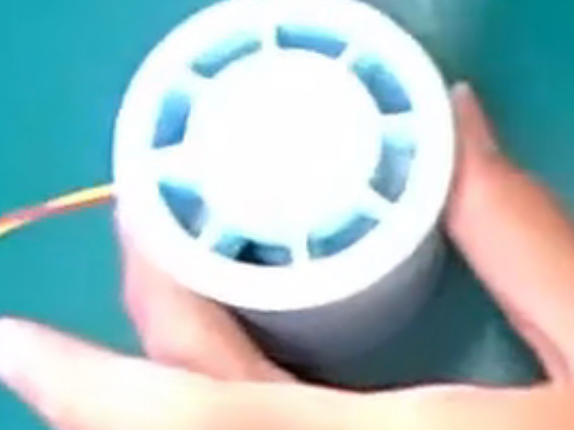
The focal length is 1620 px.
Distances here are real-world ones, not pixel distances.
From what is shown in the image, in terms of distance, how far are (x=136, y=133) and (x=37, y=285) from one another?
0.219ft

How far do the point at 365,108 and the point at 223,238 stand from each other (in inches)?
1.30

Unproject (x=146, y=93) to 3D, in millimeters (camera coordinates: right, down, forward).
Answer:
(-24, -21, 286)

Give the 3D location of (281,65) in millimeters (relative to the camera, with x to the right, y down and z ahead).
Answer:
(-1, -26, 282)

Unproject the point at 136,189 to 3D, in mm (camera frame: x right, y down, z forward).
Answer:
(-26, -4, 282)

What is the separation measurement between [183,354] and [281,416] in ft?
0.12

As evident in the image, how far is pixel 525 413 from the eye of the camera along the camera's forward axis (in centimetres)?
25.3

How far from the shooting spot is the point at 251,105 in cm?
28.2

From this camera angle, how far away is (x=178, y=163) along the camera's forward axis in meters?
0.28

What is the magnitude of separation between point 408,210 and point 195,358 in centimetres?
4.4

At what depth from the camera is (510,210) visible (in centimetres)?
28.3

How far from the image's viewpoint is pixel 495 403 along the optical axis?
0.26 metres

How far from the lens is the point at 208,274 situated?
27.3 centimetres

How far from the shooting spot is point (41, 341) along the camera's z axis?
0.880ft

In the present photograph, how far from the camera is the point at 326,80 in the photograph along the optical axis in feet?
0.92

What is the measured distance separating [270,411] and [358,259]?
0.111 ft

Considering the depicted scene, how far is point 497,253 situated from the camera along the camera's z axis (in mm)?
280

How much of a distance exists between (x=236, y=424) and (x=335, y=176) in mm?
50
